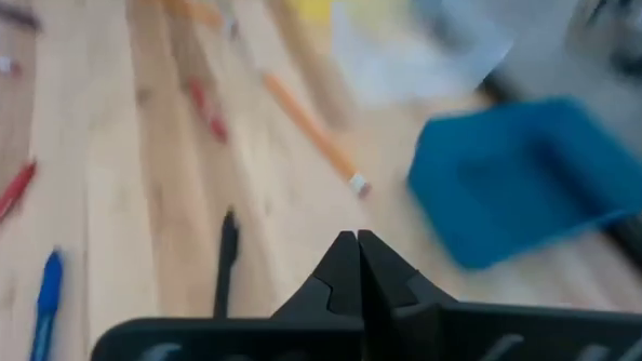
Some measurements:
<question>Find the depth of point column 250, row 227. (Unit: cm)</question>
<answer>About 28.9 centimeters.</answer>
<question>What's the distance from my viewpoint to point column 228, row 29? (Unit: cm)</question>
<answer>About 44.6 centimeters.</answer>
<question>Estimate depth: point column 632, row 172. (Unit: cm)</question>
<answer>About 31.2 centimeters.</answer>
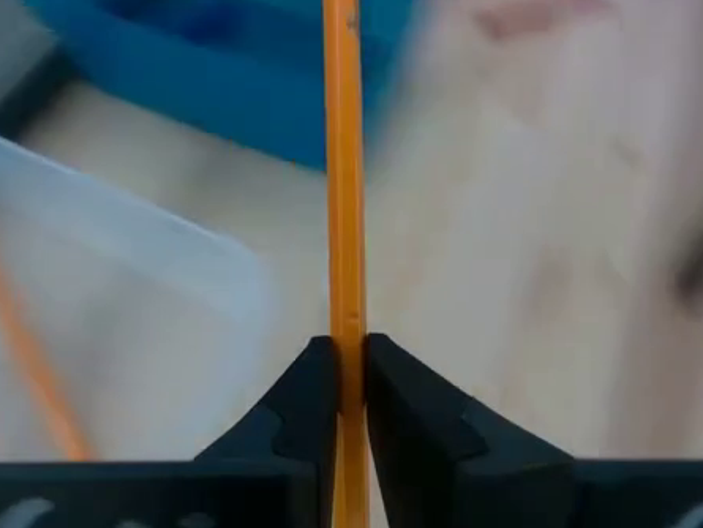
<question>Find the depth of point column 624, row 432. (Unit: cm)</question>
<answer>About 21.8 centimeters.</answer>
<question>What's the distance from my viewpoint to point column 477, row 326? (Unit: cm)</question>
<answer>About 23.4 centimeters.</answer>
<question>Estimate depth: point column 700, row 394. (Unit: cm)</question>
<answer>About 22.8 centimeters.</answer>
